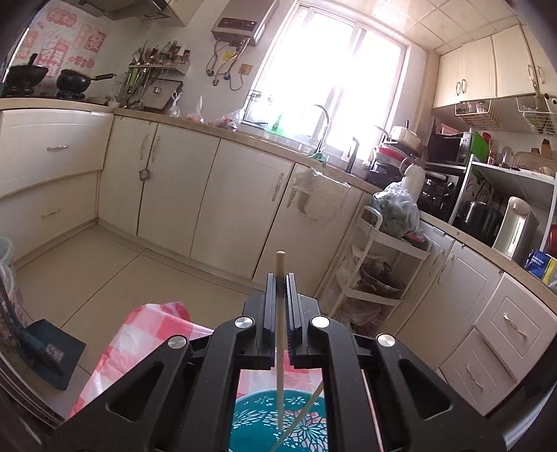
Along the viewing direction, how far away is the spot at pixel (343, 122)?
~57.0in
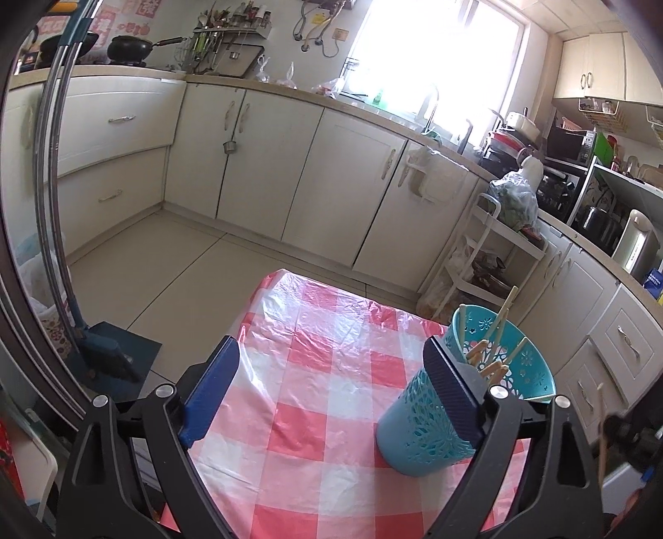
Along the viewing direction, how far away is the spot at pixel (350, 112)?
~35.3in
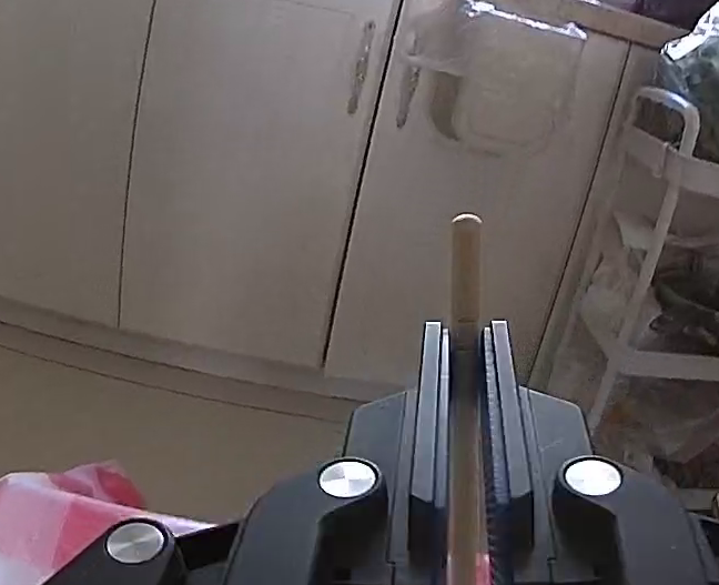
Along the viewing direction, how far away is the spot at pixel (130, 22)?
~37.0in
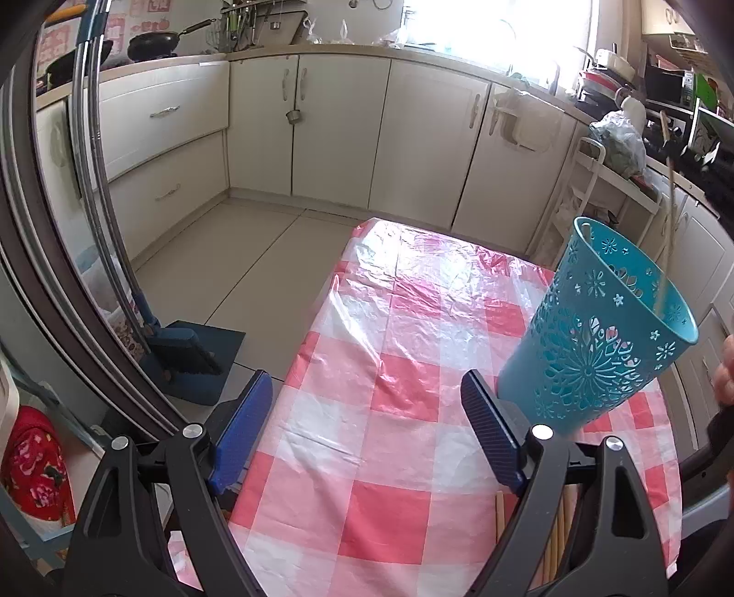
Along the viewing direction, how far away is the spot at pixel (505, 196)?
~38.5in
